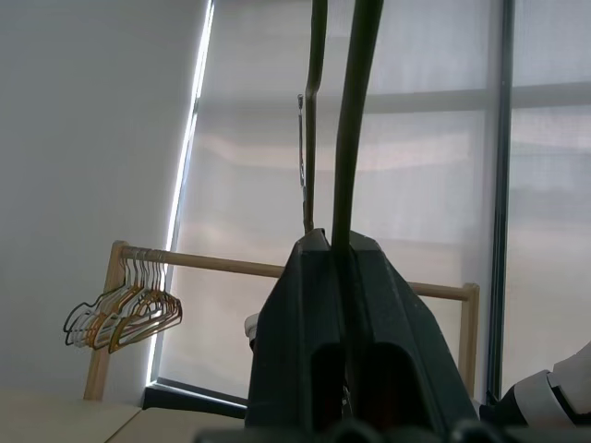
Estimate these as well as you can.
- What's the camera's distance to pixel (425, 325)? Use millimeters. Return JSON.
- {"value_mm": 66}
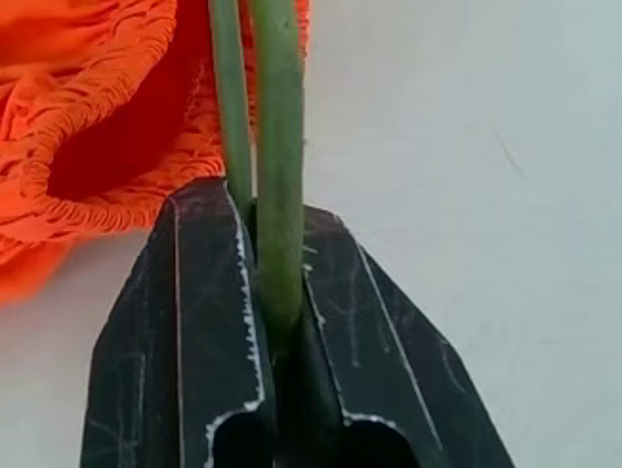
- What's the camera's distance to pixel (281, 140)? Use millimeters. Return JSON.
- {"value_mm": 72}
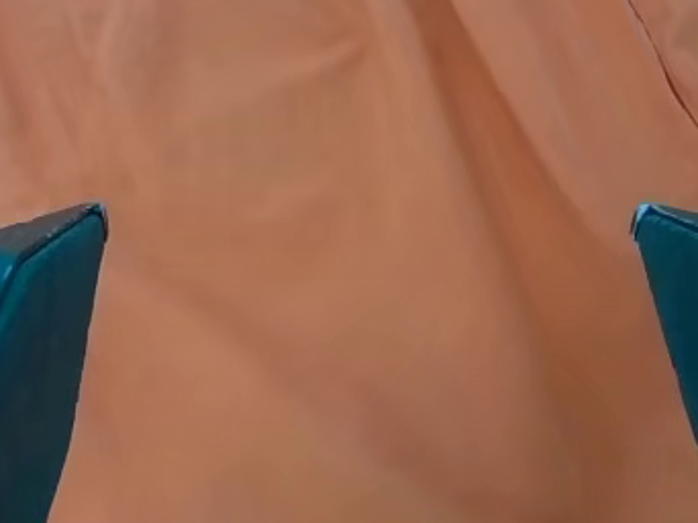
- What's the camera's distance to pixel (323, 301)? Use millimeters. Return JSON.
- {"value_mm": 240}
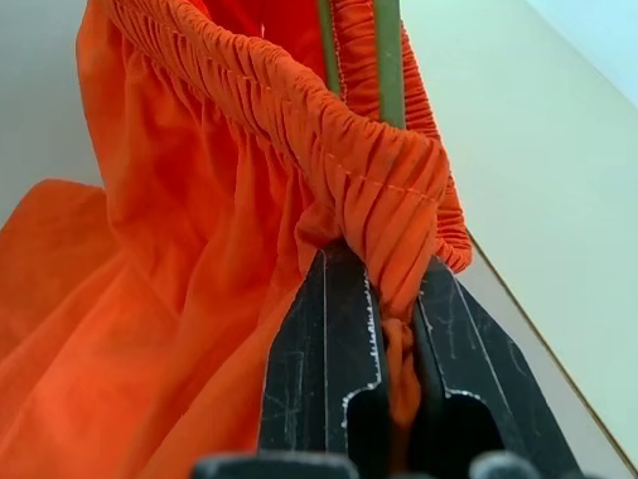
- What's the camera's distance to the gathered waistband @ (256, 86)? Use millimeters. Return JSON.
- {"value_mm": 92}
